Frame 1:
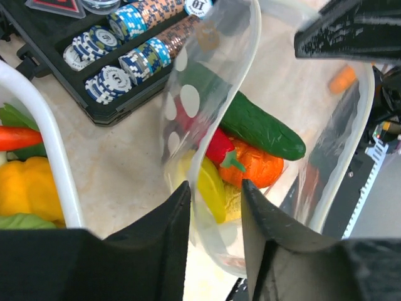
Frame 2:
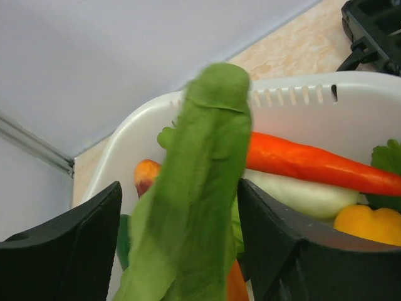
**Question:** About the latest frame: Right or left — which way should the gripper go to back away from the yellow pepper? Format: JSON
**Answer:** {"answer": "left"}

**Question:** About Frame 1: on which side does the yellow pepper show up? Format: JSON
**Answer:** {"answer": "left"}

